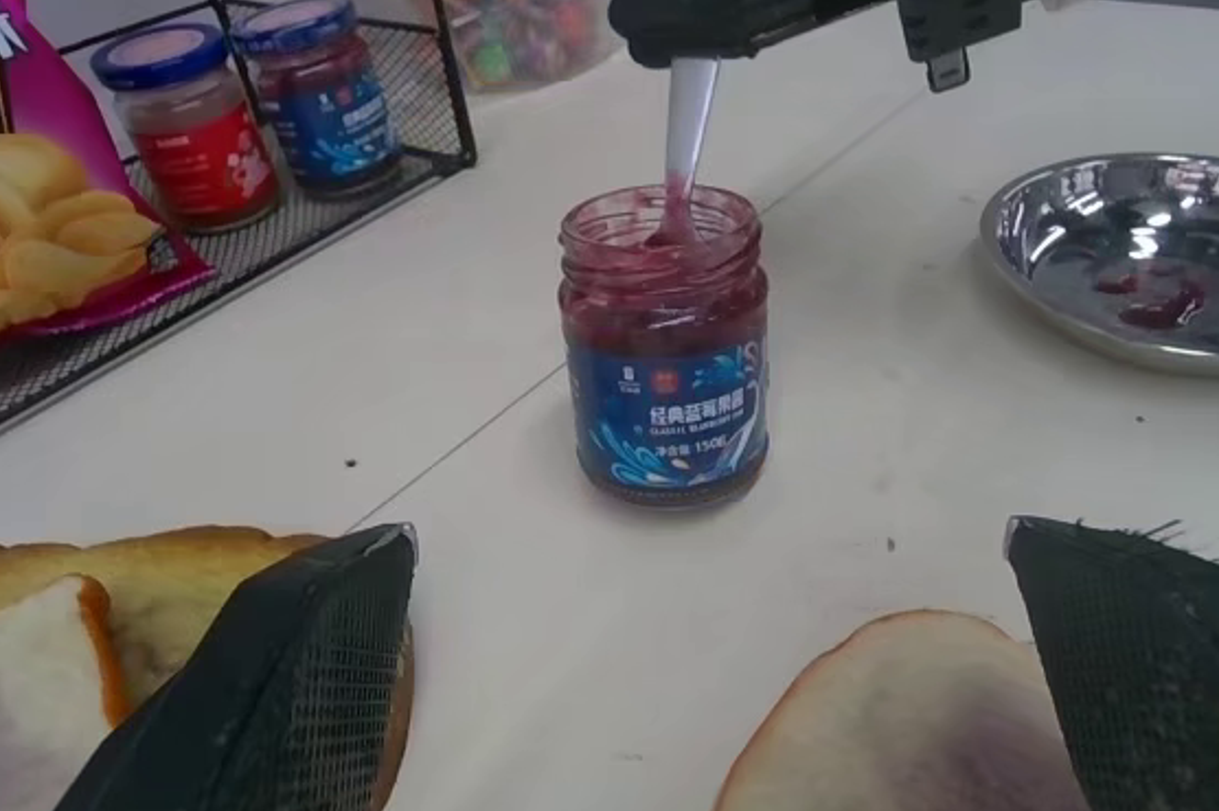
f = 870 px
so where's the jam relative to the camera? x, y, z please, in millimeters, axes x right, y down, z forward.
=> 5, -37, 213
